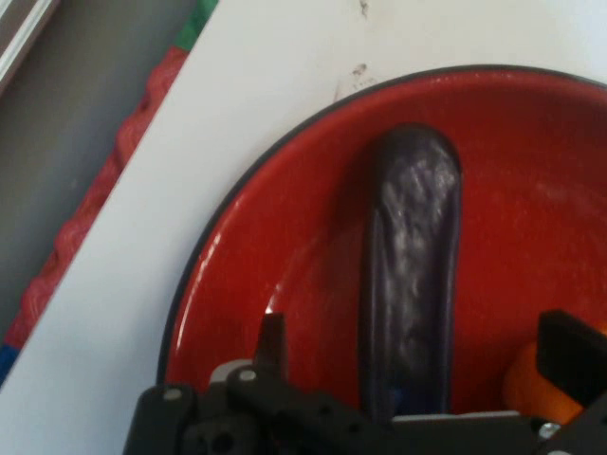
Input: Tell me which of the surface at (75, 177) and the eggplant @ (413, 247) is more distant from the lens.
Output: My answer is the surface at (75, 177).
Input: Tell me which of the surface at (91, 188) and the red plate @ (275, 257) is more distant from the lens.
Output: My answer is the surface at (91, 188).
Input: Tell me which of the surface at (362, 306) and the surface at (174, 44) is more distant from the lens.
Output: My answer is the surface at (174, 44).
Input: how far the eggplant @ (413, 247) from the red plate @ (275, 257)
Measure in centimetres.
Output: About 5.9 cm apart.
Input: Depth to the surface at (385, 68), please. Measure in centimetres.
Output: 25.8 cm from the camera.
